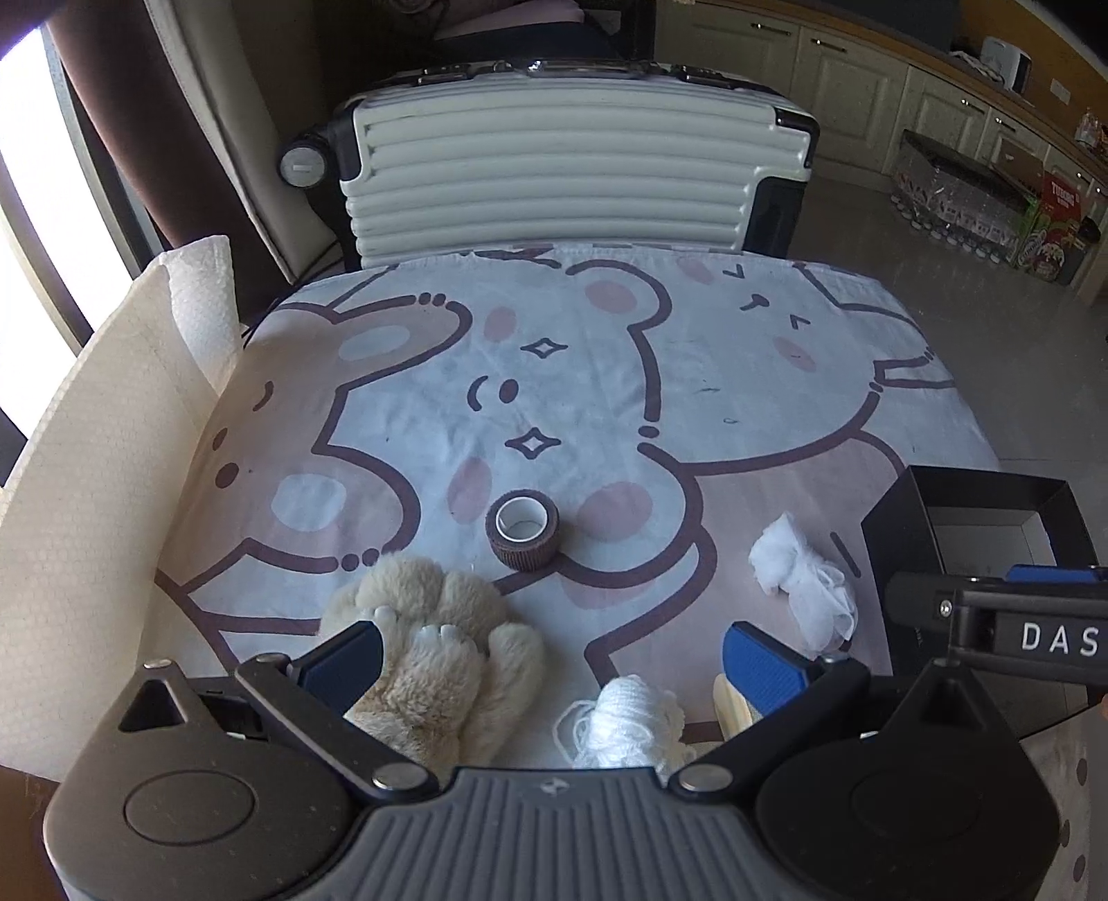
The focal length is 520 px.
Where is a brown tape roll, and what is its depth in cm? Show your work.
Location: (523, 530)
Edges: (519, 490), (526, 572)
Apparent size = √((526 - 519)² + (572 - 490)²) = 82 px
Actual size ≈ 4.7 cm
Distance = focal length · actual size / apparent size = 520 · 4.7 / 82 = 29.8 cm
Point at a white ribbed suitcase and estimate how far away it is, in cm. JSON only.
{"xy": [554, 181], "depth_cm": 40.0}
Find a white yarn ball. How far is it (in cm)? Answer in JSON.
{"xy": [622, 720], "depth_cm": 20.9}
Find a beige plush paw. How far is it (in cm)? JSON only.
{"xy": [429, 665], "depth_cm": 20.8}
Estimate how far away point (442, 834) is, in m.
0.053
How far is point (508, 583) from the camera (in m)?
0.299
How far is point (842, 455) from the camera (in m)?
0.344
